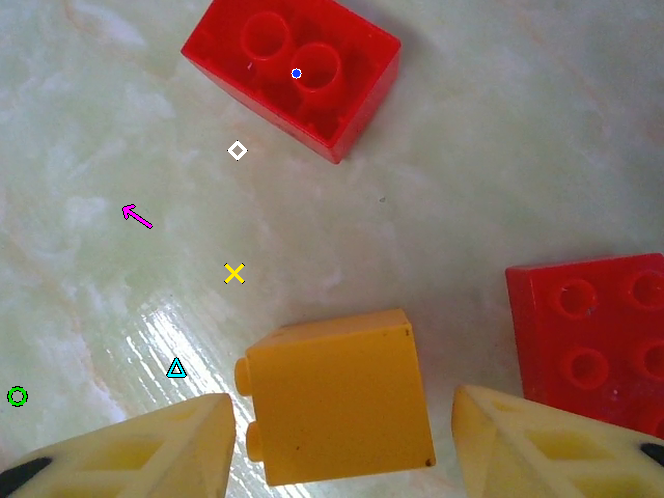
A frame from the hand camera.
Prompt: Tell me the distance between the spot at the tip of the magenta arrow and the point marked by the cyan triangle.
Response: 2.1 inches

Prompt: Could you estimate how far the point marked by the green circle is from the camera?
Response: 5.2 inches

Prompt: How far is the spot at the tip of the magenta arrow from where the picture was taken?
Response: 5.1 inches

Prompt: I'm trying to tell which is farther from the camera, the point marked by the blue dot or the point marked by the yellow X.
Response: the point marked by the yellow X

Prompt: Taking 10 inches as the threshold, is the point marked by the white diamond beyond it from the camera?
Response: no

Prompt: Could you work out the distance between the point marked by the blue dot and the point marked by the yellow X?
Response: 2.4 inches

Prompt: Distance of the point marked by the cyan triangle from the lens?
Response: 5.0 inches

